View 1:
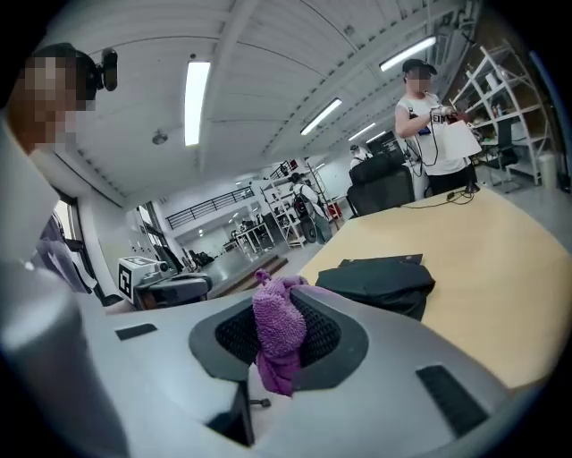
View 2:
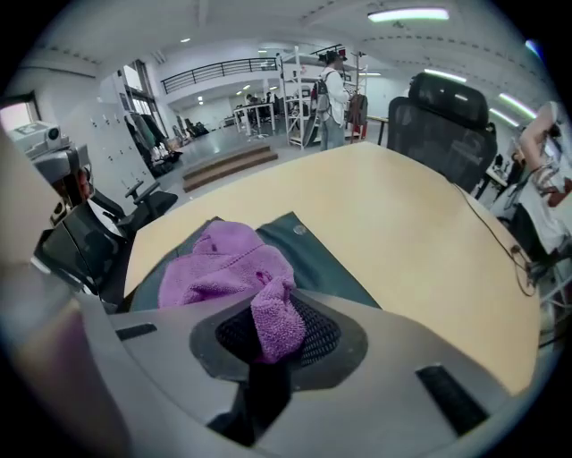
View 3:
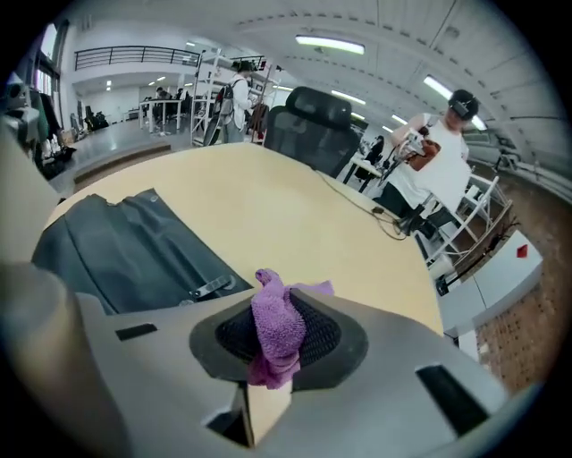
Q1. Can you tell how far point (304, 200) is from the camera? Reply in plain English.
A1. From where the picture was taken, point (304, 200) is about 0.39 meters away.

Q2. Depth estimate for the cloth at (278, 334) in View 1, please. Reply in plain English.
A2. The estimated depth of the cloth at (278, 334) in View 1 from the camera is 0.07 meters.

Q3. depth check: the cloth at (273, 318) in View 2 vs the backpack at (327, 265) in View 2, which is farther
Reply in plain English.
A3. Of the cloth at (273, 318) in View 2 and the backpack at (327, 265) in View 2, the camera is farther from the backpack.

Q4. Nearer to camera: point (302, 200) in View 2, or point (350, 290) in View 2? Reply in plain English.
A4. Between point (350, 290) in View 2 and point (302, 200) in View 2, the nearer to the camera turns out to be point (350, 290) in View 2.

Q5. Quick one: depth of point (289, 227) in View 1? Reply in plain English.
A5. The estimated depth of point (289, 227) in View 1 from the camera is 3.65 meters.

